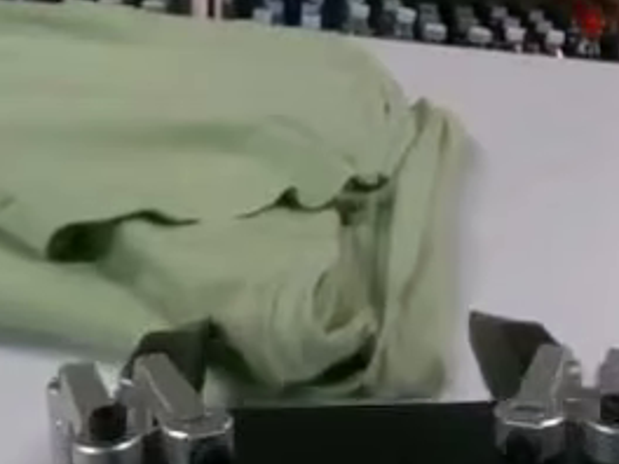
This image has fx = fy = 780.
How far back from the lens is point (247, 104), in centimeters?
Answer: About 38.9 centimeters.
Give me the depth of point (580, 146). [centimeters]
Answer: About 40.0 centimeters.
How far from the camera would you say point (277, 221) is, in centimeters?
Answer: About 30.1 centimeters.
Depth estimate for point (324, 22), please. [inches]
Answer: About 53.7 inches.
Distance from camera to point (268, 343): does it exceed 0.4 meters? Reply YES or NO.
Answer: NO.
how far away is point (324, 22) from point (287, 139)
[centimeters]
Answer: About 106.8 centimeters.
